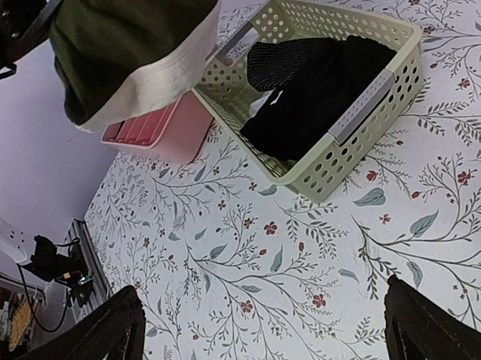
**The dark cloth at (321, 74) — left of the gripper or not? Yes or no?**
No.

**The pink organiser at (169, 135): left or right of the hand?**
left

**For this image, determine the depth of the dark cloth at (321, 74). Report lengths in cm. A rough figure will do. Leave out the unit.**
33

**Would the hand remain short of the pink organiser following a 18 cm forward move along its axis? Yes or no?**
Yes.

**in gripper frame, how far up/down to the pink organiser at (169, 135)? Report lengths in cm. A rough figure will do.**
down by 7

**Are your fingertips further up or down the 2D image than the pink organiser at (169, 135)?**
Down.

